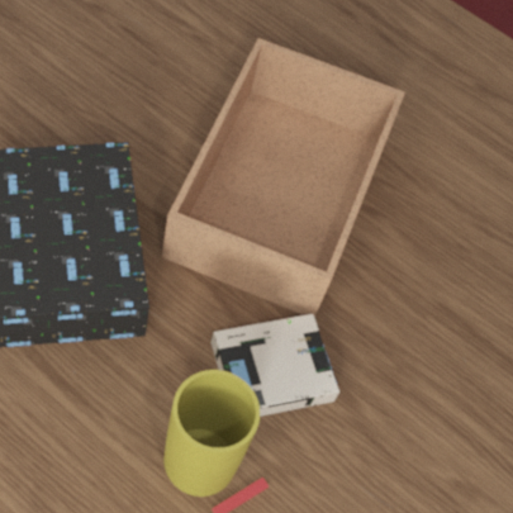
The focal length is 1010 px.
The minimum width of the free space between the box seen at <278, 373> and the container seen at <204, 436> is 0.018 m.
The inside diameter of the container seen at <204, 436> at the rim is 0.070 m.
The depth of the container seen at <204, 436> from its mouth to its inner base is 0.137 m.
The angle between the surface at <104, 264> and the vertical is 90 deg.
